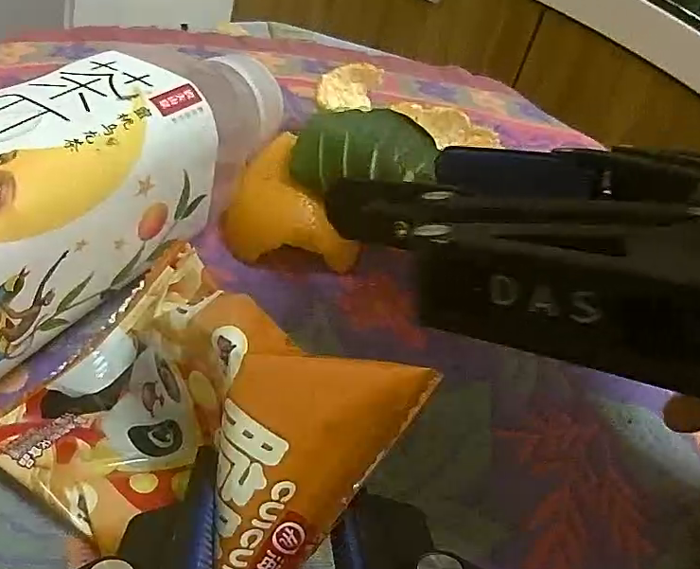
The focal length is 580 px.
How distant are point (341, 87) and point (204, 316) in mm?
164

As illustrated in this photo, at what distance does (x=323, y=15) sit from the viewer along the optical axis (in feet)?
2.135

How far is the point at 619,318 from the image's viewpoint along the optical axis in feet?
0.290

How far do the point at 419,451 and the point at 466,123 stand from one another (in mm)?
160

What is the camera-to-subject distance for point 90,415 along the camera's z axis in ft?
0.417

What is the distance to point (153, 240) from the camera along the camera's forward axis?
0.531 ft

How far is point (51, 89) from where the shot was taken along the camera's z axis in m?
0.138

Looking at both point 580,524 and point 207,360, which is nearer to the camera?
point 207,360

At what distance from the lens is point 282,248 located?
207 millimetres

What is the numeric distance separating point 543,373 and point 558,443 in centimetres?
2.9

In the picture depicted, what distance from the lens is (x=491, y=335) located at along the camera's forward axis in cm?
10.5

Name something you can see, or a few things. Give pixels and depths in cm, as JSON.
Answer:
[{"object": "orange foil snack packet", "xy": [241, 449], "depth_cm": 9.7}]

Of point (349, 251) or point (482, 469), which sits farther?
point (349, 251)

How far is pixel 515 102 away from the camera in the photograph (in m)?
0.387

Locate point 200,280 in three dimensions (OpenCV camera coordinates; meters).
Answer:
(-0.038, -0.001, 0.146)

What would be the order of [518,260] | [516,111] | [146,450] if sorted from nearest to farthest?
1. [518,260]
2. [146,450]
3. [516,111]

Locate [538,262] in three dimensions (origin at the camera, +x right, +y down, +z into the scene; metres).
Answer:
(0.032, -0.004, 0.095)

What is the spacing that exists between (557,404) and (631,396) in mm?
39
